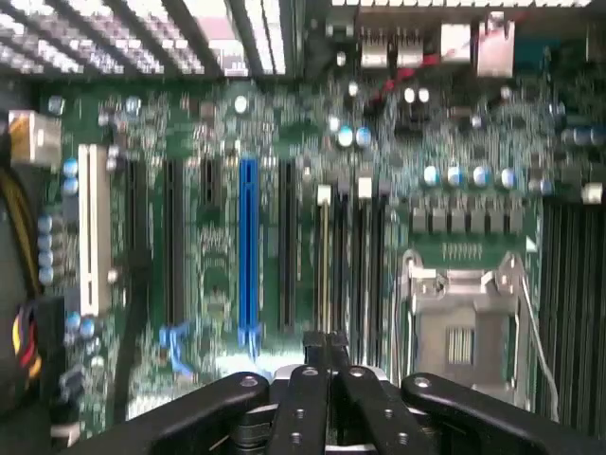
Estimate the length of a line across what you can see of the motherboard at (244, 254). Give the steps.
Real size ≈ 27.3 cm
Endpoints: (40, 261), (540, 245)
Size in pixels = √((540 − 40)² + (261 − 245)²) = 500 px
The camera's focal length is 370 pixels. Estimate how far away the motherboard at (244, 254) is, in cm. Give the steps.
Depth = focal length × real size ÷ size in pixels = 370 × 27.3 ÷ 500 = 20.2 cm
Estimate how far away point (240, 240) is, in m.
0.196
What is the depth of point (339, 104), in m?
0.202
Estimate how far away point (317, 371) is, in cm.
11.2
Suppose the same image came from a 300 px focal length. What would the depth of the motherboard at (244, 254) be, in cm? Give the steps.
Depth = focal length × real size ÷ size in pixels = 300 × 27.3 ÷ 500 = 16.4 cm
